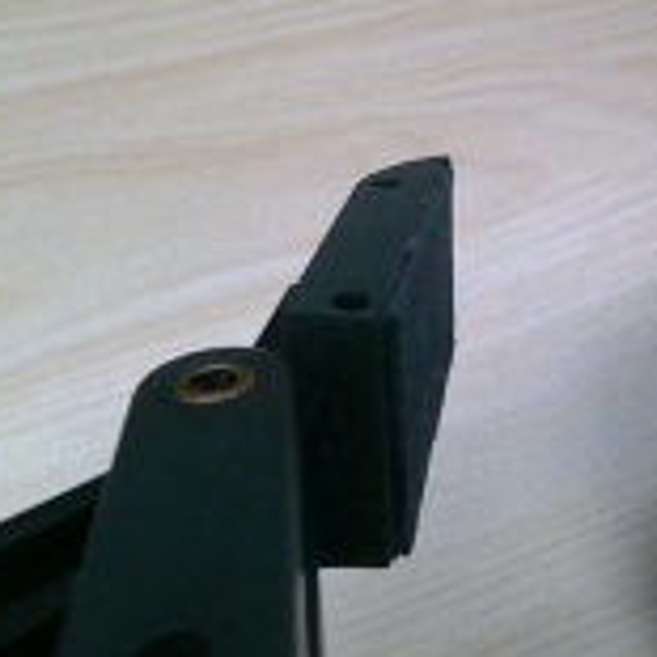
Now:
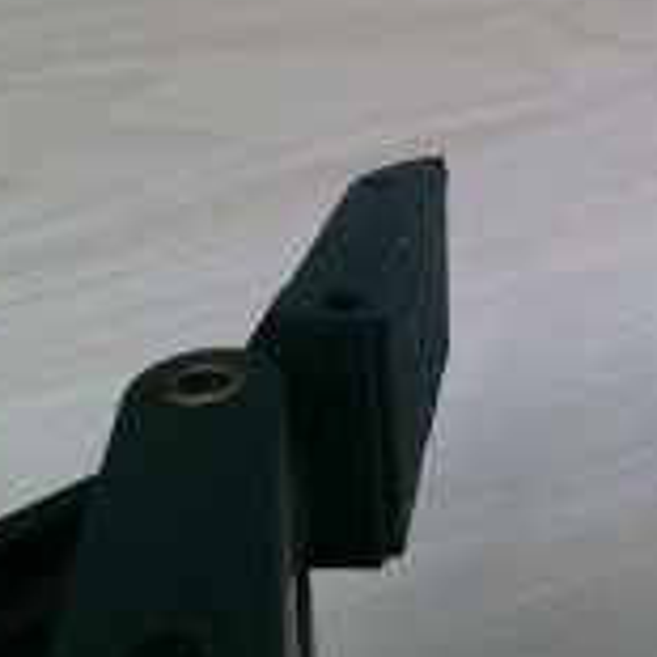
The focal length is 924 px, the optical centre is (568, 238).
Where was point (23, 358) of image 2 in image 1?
out of view
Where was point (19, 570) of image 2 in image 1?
on the gripper
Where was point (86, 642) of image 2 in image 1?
on the gripper
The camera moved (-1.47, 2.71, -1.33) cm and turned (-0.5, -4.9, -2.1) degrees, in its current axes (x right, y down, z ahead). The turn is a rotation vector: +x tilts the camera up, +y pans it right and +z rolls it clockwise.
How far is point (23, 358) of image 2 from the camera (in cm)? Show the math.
In image 1: out of view, so can't triangulate
Depth by eye: about 16.4 cm
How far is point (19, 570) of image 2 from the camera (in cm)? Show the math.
In image 1: it moves with the camera, so can't triangulate
Depth by eye: about 6.7 cm
